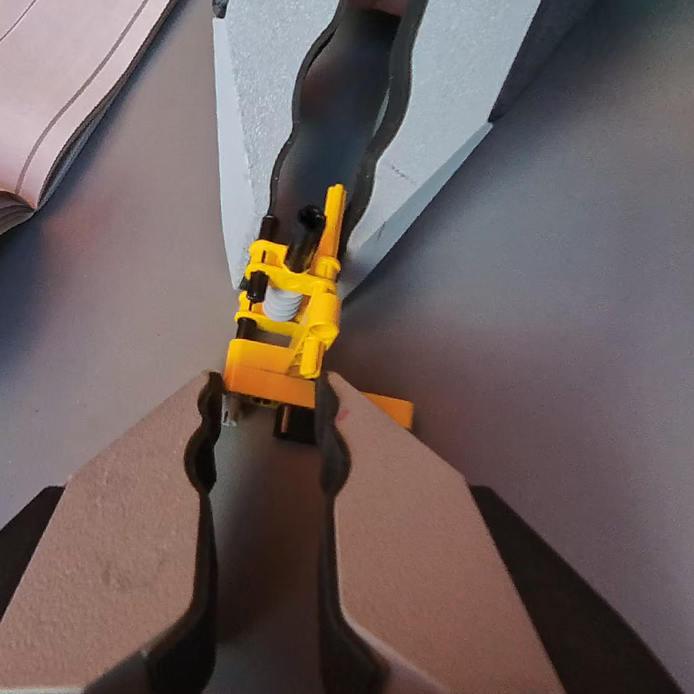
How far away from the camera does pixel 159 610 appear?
0.066 meters

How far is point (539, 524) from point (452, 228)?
10.0 cm

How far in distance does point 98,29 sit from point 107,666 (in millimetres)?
198

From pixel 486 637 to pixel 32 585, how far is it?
0.060m

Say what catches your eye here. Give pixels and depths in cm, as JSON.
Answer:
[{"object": "grey worm gear", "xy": [283, 304], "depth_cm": 14.3}, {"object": "grey table", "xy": [577, 340], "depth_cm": 19.8}]

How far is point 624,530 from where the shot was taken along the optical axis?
0.573 feet

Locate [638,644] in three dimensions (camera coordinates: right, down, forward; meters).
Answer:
(0.036, 0.038, 0.070)

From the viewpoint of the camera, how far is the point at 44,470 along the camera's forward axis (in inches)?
5.14

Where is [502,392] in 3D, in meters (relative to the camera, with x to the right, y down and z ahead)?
(0.047, 0.016, 0.182)

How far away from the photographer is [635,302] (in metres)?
0.212

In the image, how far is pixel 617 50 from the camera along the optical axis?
0.261 meters

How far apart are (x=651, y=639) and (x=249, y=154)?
0.174 m

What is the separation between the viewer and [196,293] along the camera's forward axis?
0.164 m

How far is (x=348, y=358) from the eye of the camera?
0.560ft

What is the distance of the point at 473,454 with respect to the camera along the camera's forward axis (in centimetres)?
17.0
